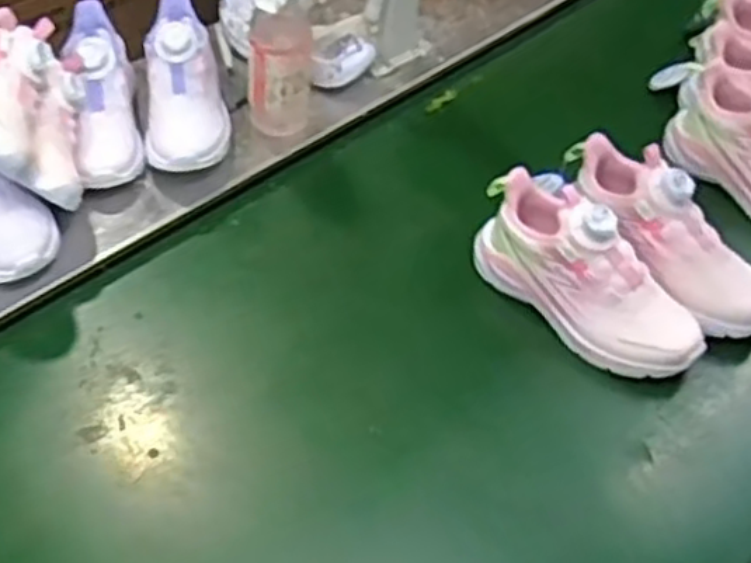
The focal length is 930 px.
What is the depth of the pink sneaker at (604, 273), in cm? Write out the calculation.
Edge pixels: (495, 180), (705, 350)
True size parallel to the image plane ≈ 24.1 cm
Size in the image = √((705 - 495)² + (350 - 180)²) = 270 px
Depth = focal length × true size / size in the image = 930 × 24.1 / 270 = 83.0 cm
